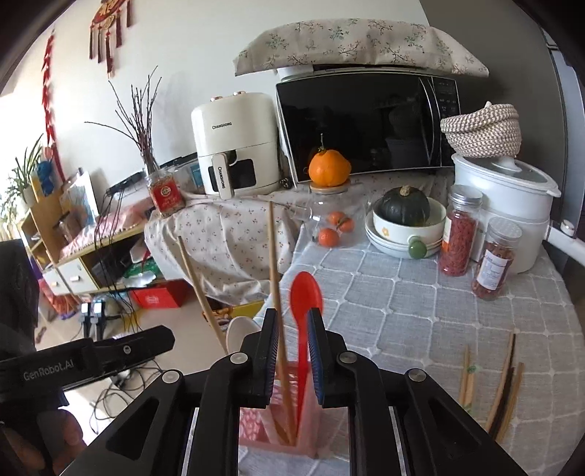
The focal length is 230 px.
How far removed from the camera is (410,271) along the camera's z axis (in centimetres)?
35.6

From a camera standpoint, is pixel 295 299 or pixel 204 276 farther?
pixel 204 276

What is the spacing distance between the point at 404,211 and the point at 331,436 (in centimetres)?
36.0

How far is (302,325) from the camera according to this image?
0.527 feet

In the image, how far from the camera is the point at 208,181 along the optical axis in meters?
0.570

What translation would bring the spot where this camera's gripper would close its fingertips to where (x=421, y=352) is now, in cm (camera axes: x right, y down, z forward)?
(15.8, 8.2, 10.4)

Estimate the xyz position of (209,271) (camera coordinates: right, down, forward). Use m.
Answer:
(-0.252, 0.040, 0.634)

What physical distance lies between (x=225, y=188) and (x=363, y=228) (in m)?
0.337

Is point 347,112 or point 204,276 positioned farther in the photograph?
point 204,276

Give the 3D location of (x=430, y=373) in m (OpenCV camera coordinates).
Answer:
(0.161, 0.137, 0.205)

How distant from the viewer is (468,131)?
0.245 m

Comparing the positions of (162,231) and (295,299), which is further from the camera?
(162,231)

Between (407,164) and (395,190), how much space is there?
0.149 meters

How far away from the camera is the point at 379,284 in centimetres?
34.9

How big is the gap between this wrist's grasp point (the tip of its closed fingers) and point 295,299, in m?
0.032

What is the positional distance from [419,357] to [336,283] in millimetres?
186

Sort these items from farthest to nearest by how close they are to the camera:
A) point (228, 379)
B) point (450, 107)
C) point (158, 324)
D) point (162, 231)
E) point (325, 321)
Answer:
point (158, 324) → point (162, 231) → point (450, 107) → point (325, 321) → point (228, 379)

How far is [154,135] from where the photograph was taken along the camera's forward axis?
706 mm

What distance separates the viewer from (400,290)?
0.327 metres

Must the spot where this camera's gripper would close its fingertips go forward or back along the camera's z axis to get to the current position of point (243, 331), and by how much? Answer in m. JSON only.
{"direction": "forward", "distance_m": 0.027}

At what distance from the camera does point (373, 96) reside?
377 mm

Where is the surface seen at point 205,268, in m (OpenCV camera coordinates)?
(-0.263, 0.030, 0.630)

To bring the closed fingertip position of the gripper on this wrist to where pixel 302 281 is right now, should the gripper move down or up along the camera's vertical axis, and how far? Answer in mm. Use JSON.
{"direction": "up", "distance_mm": 20}

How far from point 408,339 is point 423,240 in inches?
6.82

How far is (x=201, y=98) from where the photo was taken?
25.11 inches

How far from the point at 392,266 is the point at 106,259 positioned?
0.999 m

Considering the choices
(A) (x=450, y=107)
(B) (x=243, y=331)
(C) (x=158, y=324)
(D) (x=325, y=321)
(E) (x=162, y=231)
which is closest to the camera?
(B) (x=243, y=331)
